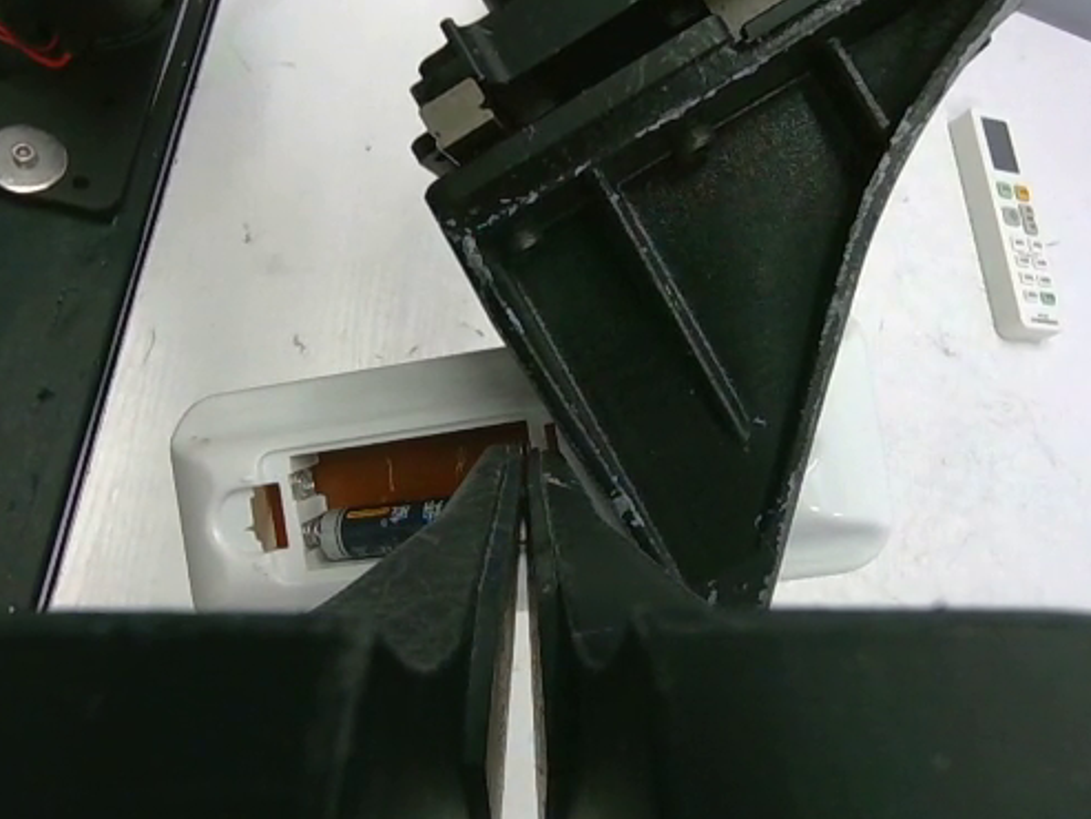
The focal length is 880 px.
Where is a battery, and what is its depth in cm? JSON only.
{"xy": [348, 532], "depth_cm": 15.9}
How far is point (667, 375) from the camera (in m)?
0.137
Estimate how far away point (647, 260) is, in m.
0.130
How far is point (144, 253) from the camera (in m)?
0.352
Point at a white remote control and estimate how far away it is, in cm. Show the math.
Pixel: (1021, 288)
Edges: (975, 233), (1035, 218)
Size in pixels = sqrt((1035 - 975)**2 + (233 - 218)**2) = 62 px
Actual size ~ 3.8 cm
Distance = focal length * actual size / size in pixels = 880 * 3.8 / 62 = 53.9 cm
